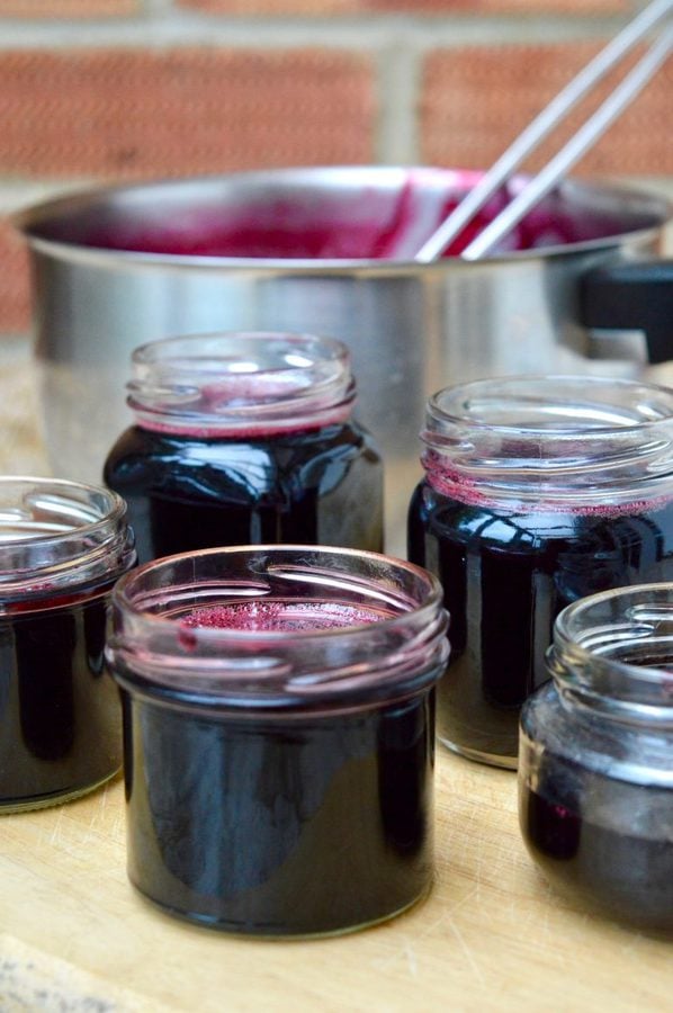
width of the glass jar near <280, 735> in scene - 64 millimeters
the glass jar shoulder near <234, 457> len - 68 millimeters
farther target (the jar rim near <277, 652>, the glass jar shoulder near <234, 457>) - the glass jar shoulder
